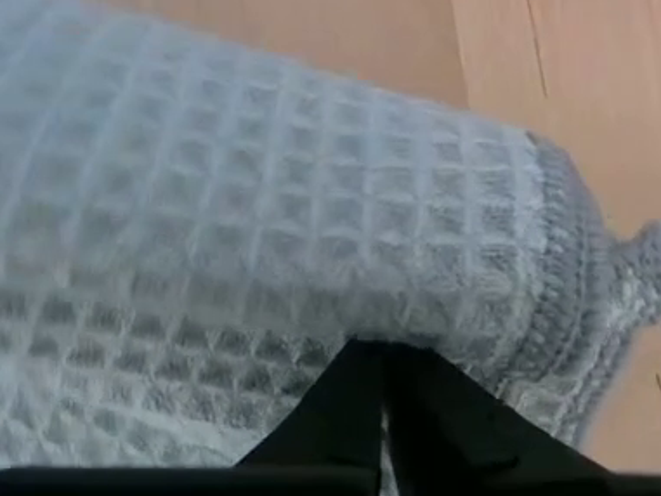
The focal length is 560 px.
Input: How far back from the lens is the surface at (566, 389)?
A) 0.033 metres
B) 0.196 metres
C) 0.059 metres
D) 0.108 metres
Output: D
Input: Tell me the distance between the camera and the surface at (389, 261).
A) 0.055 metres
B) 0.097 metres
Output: B
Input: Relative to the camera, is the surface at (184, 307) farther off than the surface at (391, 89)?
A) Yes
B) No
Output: B
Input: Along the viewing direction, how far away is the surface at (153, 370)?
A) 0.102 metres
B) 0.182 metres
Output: A
